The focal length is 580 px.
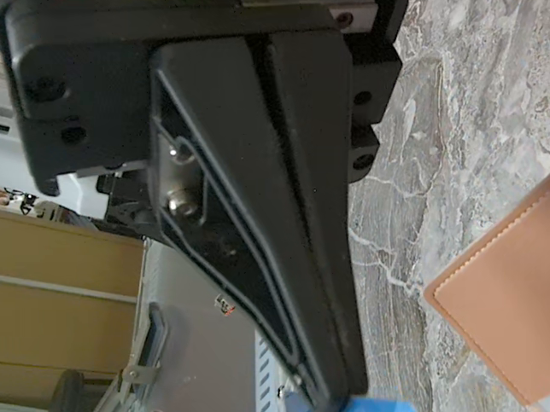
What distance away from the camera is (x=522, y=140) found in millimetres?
266

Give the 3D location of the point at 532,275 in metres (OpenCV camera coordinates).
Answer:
(0.082, 0.021, 0.170)

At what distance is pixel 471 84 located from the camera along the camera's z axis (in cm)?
31.4

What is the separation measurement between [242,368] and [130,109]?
0.410 m

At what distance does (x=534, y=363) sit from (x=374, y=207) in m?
0.206

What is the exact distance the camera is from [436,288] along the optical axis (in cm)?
19.3

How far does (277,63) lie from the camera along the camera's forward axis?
132mm

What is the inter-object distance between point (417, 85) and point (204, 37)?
26.6 centimetres

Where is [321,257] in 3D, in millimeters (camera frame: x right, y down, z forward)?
(11, 10, 123)

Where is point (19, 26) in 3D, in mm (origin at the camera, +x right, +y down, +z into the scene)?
(-48, -34, 127)

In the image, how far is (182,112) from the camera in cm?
12.7

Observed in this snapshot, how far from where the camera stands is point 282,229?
123 mm

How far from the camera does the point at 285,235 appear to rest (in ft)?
0.402

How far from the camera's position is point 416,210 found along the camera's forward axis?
1.111ft

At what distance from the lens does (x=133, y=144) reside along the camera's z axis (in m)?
0.159
